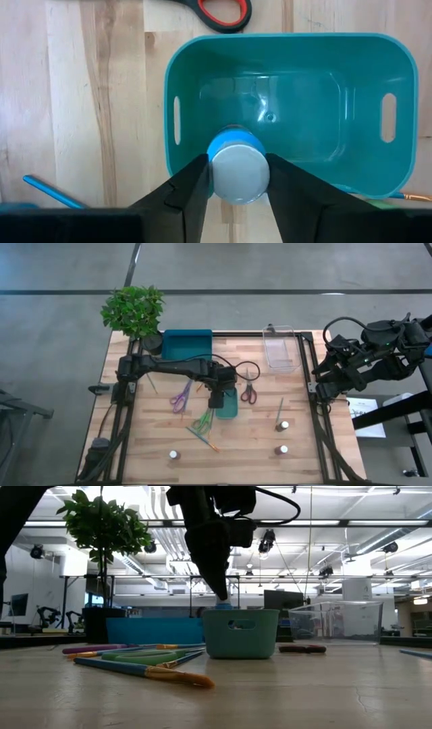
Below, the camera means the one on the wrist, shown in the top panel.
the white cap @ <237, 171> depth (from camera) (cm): 9
